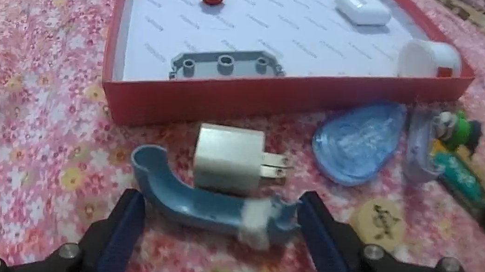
1. What does the white charger plug at 232,161 measure across?
A: 0.6 cm
B: 2.8 cm
C: 0.3 cm
D: 1.3 cm
B: 2.8 cm
2. How long is the white charger plug at 232,161 from one end to the other?
A: 2.2 cm
B: 1.2 cm
C: 4.1 cm
C: 4.1 cm
3. How far is the white charger plug at 232,161 from me, looking through this camera?
A: 11.6 cm
B: 6.3 cm
C: 3.4 cm
A: 11.6 cm
